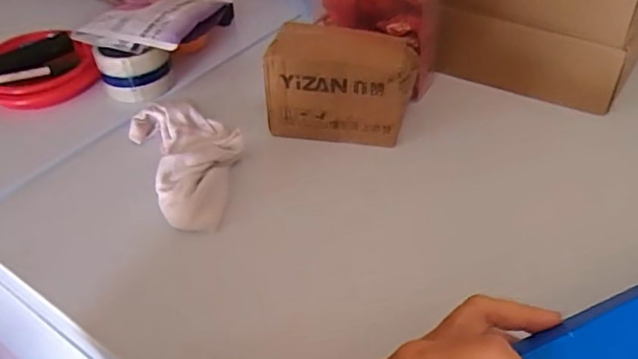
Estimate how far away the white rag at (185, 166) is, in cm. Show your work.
Edge pixels: (185, 101), (185, 230)
Actual size ≈ 13.7 cm
Size in pixels = 230 − 101 = 129 px
Focal length ≈ 570 px
Depth = focal length × actual size / size in pixels = 570 × 13.7 / 129 = 60.5 cm
